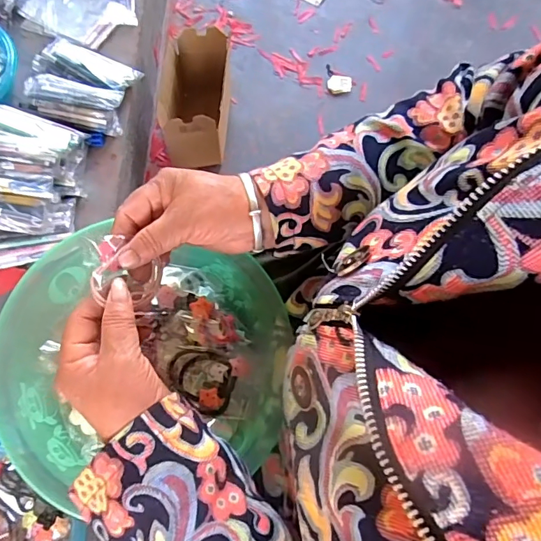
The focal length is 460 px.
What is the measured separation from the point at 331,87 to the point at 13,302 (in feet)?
2.933

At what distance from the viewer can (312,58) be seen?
108.0 centimetres

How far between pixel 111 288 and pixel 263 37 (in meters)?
0.985

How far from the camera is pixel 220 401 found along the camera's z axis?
0.391 meters

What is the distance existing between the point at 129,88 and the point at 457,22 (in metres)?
0.824

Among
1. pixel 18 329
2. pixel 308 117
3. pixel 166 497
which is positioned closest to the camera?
pixel 166 497

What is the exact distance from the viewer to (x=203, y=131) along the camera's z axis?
2.760 ft

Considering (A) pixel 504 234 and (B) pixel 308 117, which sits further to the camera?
(B) pixel 308 117

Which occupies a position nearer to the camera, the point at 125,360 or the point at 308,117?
the point at 125,360

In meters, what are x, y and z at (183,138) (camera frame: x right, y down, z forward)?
(-0.169, -0.253, 0.846)

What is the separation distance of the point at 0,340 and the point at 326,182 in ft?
0.929

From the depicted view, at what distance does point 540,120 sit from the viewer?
0.229m

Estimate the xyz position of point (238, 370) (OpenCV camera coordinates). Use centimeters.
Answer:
(-3.0, 8.6, 40.0)

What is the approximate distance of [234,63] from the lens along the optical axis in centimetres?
106.6

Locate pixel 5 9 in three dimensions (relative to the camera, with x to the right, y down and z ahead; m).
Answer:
(-0.509, -0.502, 0.794)

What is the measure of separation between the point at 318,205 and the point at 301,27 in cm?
95.9

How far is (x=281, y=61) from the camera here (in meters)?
1.067

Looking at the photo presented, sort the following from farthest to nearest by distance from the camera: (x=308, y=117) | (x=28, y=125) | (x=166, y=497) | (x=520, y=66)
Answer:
(x=308, y=117), (x=28, y=125), (x=520, y=66), (x=166, y=497)

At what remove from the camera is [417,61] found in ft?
3.539

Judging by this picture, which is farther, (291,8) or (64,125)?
(291,8)

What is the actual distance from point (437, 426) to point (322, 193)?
0.210 m

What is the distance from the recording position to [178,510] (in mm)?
268

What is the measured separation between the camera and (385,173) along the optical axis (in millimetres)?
345
